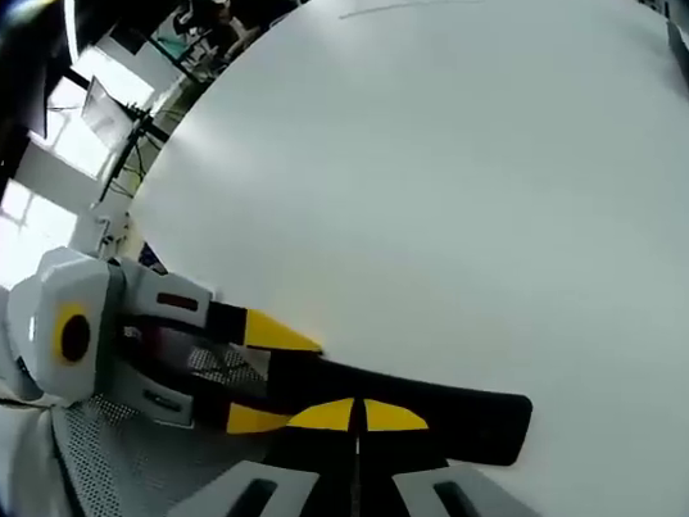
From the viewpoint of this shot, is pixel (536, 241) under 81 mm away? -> no
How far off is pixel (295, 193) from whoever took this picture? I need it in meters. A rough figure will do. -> Maybe 0.23 m.
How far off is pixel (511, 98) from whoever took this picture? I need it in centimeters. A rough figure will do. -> Its depth is about 16 cm.
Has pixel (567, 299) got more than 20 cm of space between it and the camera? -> no
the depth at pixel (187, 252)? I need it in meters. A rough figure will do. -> Estimated at 0.30 m.
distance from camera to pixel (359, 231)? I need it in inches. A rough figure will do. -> Looks like 7 in.
